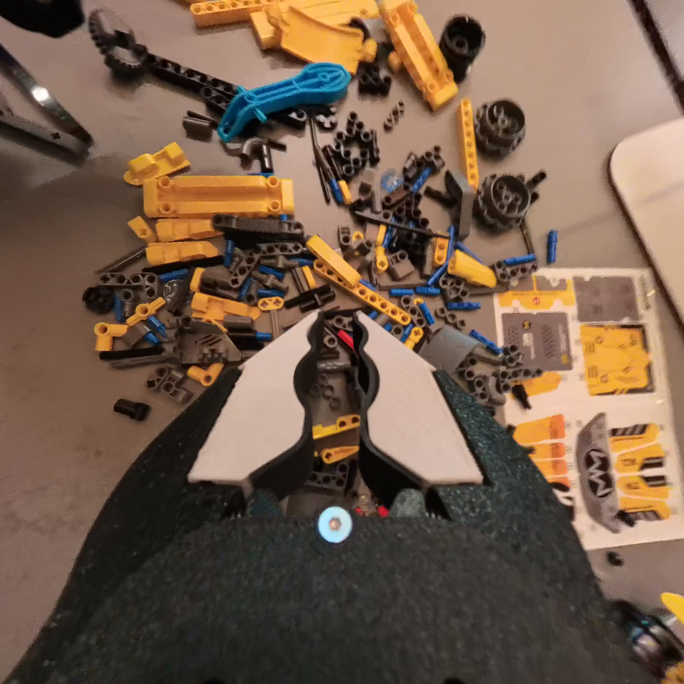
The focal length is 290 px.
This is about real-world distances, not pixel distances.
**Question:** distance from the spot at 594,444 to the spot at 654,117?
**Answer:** ~27.0 centimetres.

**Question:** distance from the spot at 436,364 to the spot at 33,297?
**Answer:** ~24.0 centimetres.

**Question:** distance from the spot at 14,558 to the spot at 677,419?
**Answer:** ~42.4 centimetres.

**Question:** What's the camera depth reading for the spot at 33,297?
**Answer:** ~16.5 centimetres.

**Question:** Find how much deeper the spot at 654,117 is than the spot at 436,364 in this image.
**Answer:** ~5.8 centimetres.

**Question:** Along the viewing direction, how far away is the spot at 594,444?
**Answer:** ~19.8 centimetres.

